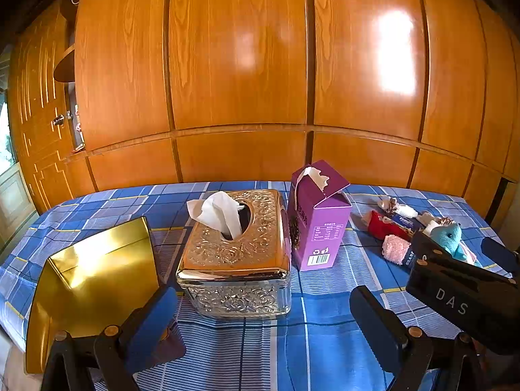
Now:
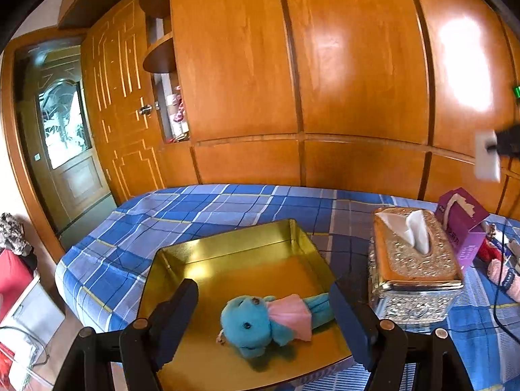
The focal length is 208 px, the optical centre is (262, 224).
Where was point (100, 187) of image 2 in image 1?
[28, 203]
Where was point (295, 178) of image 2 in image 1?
[173, 175]
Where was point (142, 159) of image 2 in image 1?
[57, 171]
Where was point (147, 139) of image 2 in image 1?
[61, 149]
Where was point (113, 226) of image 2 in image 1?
[28, 242]
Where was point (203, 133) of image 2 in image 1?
[95, 142]
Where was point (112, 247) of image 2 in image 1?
[25, 262]
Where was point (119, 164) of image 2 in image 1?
[39, 178]
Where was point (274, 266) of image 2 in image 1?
[131, 263]
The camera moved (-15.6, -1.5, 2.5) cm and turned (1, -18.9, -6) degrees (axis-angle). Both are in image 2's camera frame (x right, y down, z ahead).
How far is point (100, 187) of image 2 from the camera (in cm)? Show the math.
Match in image 1: (28, 203)
Lens distortion: too large to triangulate
Depth by eye: about 272.3 cm
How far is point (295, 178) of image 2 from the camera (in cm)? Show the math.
Match in image 1: (173, 175)
Lens distortion: too large to triangulate
Depth by eye: about 63.0 cm
